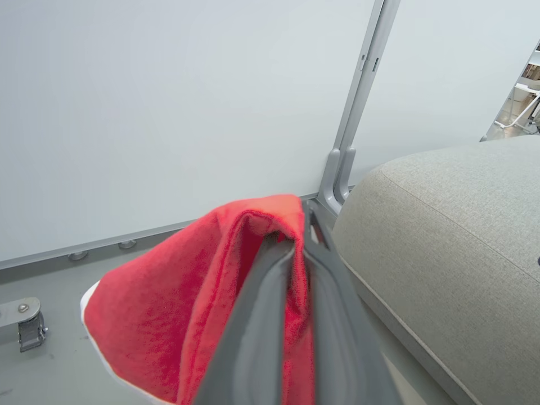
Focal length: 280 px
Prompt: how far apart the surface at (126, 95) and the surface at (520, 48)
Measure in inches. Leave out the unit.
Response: 54.4

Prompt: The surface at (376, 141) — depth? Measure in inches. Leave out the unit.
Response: 34.2

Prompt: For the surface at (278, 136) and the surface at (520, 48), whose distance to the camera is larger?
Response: surface at (520, 48)

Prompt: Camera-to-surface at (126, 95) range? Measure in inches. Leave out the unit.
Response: 18.2

